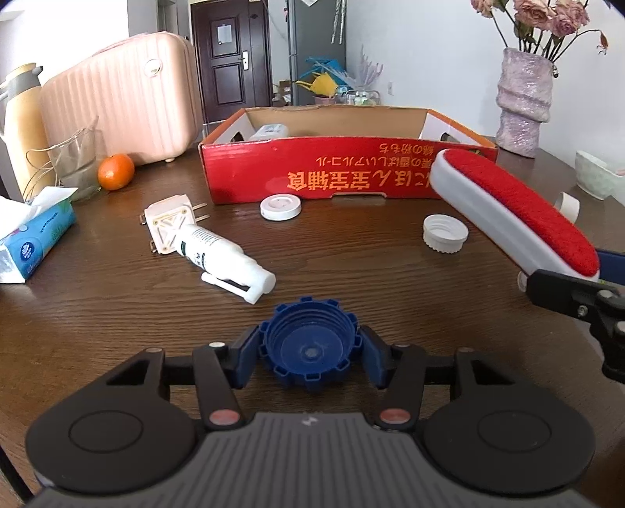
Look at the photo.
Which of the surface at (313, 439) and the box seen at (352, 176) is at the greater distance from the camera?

box seen at (352, 176)

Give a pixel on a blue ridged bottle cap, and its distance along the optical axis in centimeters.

(309, 348), 14.7 cm

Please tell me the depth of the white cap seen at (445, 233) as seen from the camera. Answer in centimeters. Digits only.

22.9

